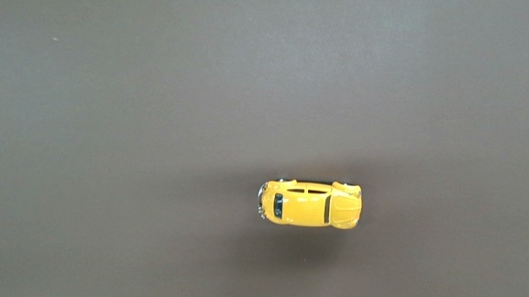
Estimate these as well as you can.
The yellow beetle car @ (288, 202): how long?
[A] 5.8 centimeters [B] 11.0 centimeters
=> B
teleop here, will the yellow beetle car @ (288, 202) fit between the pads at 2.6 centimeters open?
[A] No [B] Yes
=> A
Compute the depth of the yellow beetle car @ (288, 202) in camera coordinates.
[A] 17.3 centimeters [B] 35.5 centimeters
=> B
